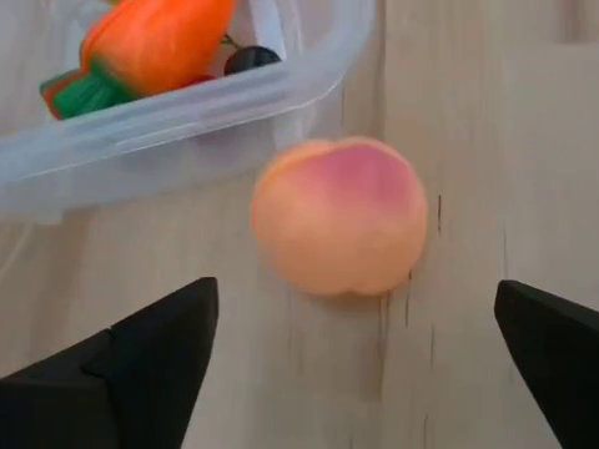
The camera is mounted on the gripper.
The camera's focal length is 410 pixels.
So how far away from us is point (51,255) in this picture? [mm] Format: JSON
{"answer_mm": 178}
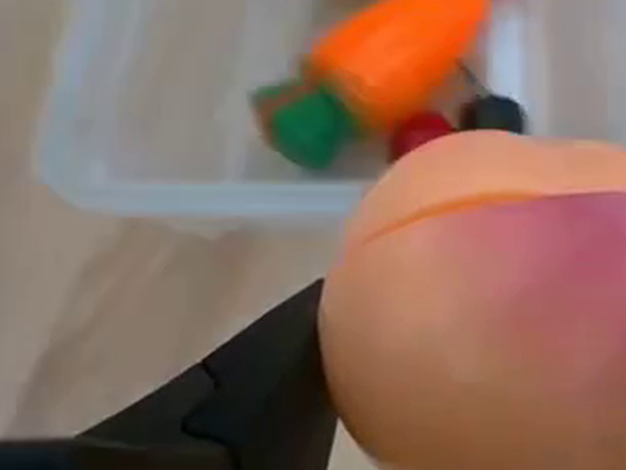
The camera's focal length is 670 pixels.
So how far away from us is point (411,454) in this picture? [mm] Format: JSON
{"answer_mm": 77}
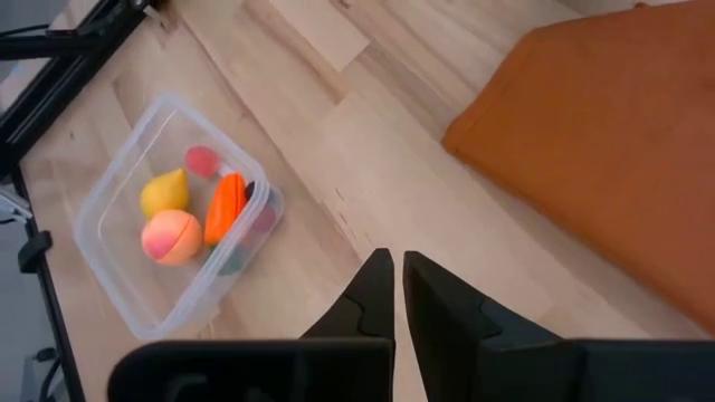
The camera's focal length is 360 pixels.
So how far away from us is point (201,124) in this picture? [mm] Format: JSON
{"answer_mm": 309}
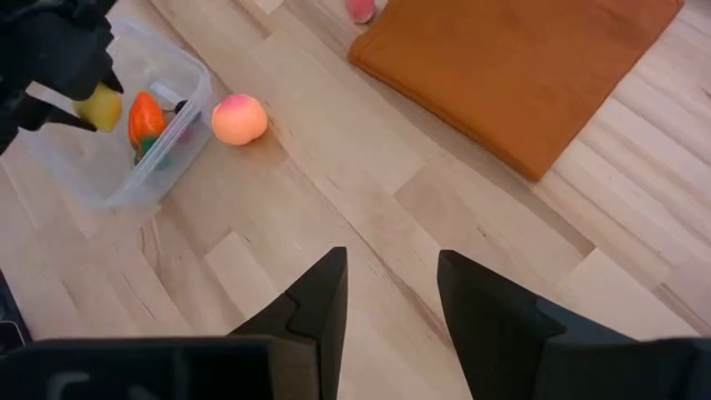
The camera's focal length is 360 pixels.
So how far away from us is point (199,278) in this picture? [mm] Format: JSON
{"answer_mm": 363}
